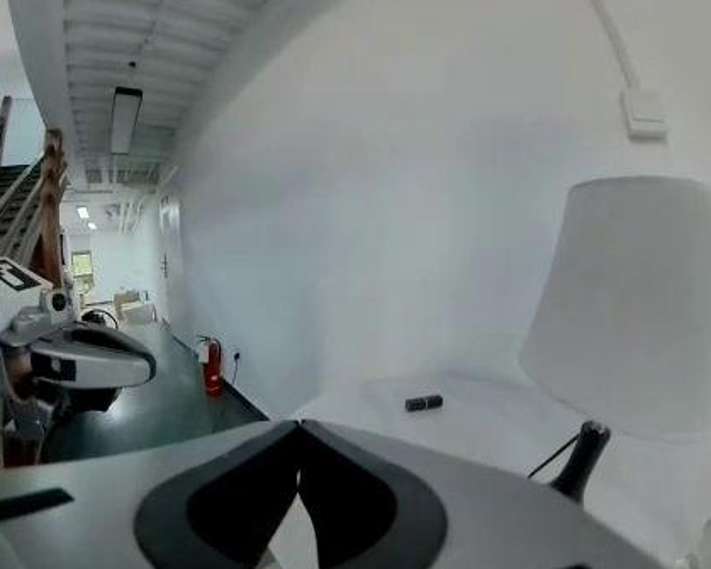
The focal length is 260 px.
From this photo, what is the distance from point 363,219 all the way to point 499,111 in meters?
0.486

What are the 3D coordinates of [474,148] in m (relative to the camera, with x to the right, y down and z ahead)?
(0.298, -0.329, 0.585)

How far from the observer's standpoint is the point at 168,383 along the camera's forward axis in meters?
1.996

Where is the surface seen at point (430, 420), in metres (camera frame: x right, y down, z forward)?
(0.148, 0.253, 0.452)

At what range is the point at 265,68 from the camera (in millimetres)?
1103

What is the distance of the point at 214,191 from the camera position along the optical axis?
1.672m

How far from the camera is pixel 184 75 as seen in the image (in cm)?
156.8

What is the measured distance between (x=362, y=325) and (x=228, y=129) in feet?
5.127

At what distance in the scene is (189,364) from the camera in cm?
246.3

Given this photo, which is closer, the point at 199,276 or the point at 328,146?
the point at 328,146

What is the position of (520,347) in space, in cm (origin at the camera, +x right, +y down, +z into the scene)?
(39.2, 14.2, 56.6)

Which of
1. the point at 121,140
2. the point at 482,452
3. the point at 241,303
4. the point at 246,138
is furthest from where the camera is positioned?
the point at 121,140

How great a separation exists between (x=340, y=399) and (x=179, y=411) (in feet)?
6.138

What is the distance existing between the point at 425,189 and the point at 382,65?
17.60 inches

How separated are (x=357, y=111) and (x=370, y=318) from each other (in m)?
0.699

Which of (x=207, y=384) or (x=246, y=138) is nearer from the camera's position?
(x=246, y=138)

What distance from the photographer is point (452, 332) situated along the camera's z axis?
678 mm

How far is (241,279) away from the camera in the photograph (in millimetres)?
1485

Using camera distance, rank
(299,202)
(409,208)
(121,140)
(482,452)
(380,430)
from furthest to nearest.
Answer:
(121,140) > (299,202) > (409,208) > (380,430) > (482,452)

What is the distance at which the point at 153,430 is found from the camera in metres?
1.312

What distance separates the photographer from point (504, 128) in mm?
531

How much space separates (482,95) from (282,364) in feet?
4.388

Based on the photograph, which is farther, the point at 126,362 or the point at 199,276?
the point at 199,276
